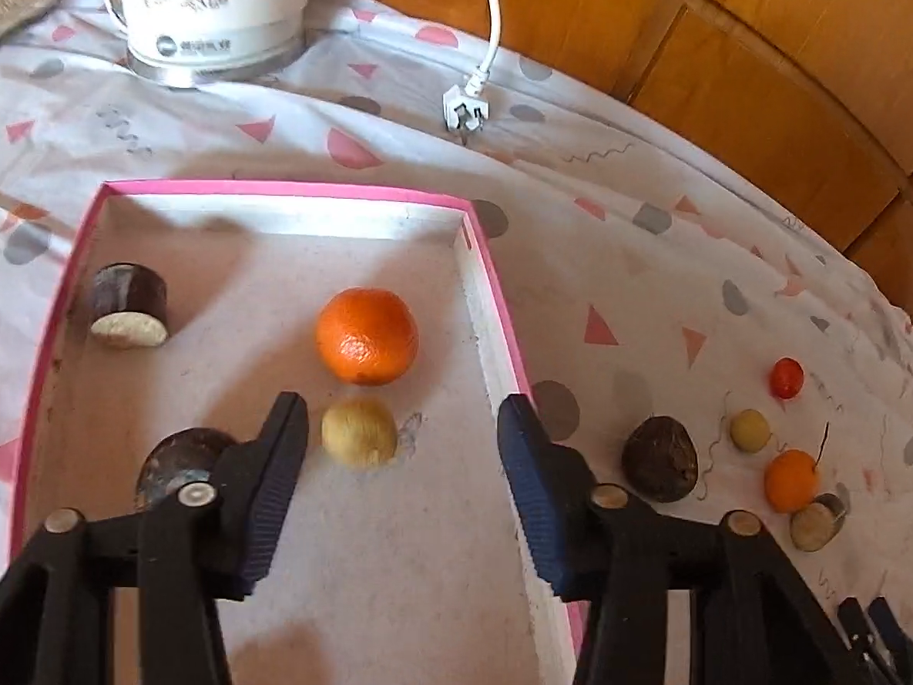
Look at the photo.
Would lifting the red tomato at pixel [787, 374] straight up in the picture leave it on the right side of the image?
=> Yes
First claim: the yellow ball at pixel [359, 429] is nearer the camera than the red tomato at pixel [787, 374]. Second claim: the red tomato at pixel [787, 374] is nearer the camera than the yellow ball. Which is false, the second claim or the first claim?
=> The second claim
With +z pointing forward from the camera, does the yellow ball have the greater z coordinate compared with the red tomato at pixel [787, 374]?
=> No
To bring the dark fruit at pixel [659, 454] horizontally closer to the yellow ball, is moving it leftward in the image the wrong way?
=> No
Sweeping your eyes across from the right edge, would the dark fruit at pixel [659, 454] be seen after or before the midpoint?
=> Before
Dragging a cursor across the photo from the left edge to the right edge, which would it pass first, the yellow ball or the red tomato at pixel [787, 374]?
=> The yellow ball
